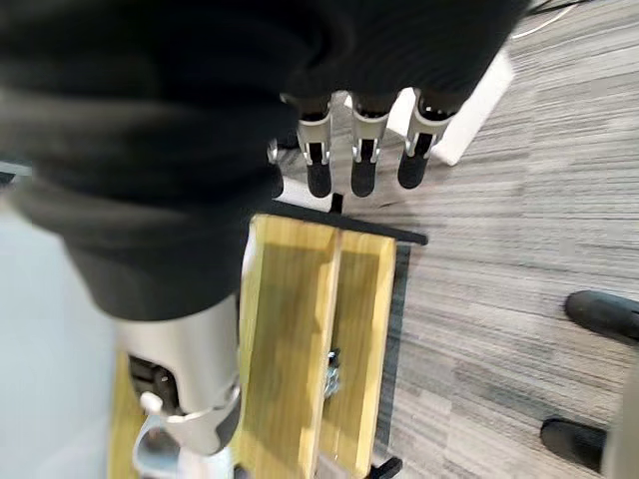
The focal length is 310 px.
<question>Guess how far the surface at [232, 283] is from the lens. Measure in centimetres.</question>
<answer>6.1 centimetres</answer>
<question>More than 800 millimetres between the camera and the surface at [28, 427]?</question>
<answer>no</answer>
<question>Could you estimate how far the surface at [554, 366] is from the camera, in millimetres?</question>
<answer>545 millimetres</answer>
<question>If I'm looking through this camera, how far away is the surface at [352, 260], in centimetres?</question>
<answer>74.1 centimetres</answer>
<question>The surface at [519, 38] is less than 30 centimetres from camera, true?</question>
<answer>no</answer>
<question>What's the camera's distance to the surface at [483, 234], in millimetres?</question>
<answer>641 millimetres</answer>
